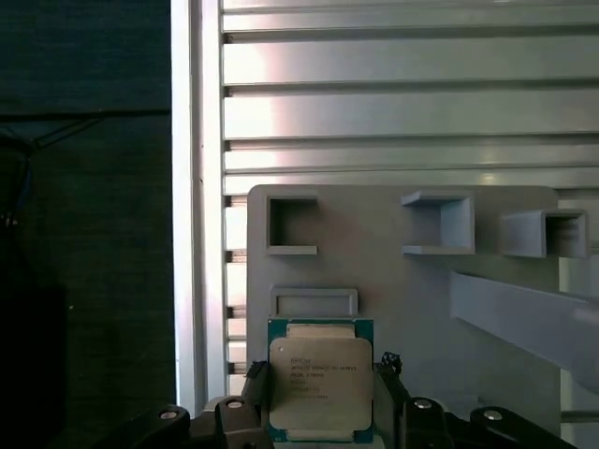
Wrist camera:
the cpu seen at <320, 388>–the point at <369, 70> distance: 218 millimetres.
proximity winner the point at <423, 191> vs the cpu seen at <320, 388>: The cpu seen at <320, 388>.
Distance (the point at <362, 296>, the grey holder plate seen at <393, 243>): 43 millimetres.
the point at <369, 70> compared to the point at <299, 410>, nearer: The point at <299, 410>.
